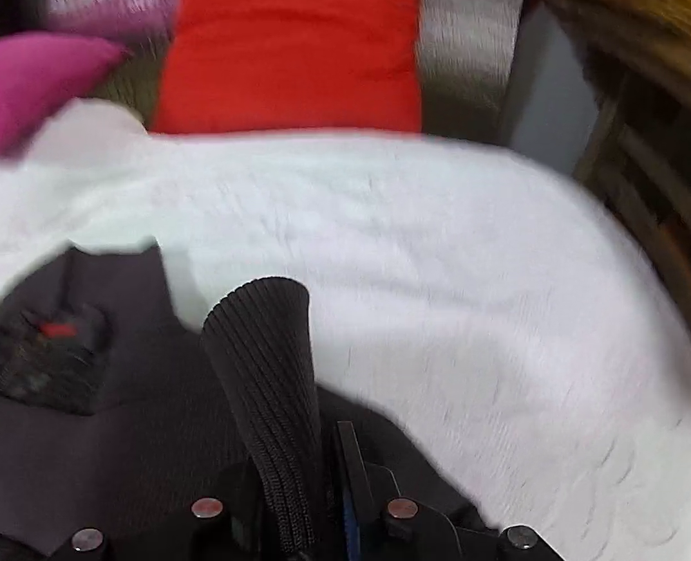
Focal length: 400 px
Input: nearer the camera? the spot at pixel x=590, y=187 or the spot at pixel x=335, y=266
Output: spot at pixel x=335, y=266
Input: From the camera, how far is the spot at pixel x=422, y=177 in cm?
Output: 41.1
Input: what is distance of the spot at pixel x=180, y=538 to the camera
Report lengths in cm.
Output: 6.0
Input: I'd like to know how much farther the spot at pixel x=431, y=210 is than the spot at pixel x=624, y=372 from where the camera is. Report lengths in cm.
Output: 11.9
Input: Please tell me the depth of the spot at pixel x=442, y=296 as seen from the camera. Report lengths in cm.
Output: 28.7
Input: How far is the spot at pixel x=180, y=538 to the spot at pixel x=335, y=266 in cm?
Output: 24.9
